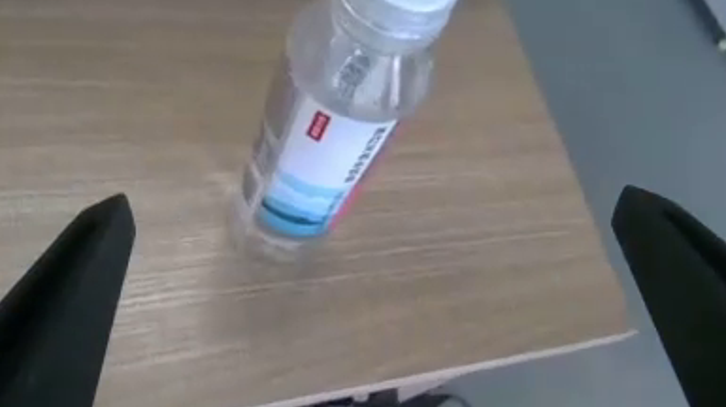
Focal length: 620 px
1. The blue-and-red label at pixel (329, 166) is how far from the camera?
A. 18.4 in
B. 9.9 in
B
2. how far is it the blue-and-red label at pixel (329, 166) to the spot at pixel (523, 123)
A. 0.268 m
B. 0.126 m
A
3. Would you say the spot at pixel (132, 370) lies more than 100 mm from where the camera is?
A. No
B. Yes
B
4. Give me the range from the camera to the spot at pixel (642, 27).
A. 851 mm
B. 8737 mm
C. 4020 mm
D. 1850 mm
D
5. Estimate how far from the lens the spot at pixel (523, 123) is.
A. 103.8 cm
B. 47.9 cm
B
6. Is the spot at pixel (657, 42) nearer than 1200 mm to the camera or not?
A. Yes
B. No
B
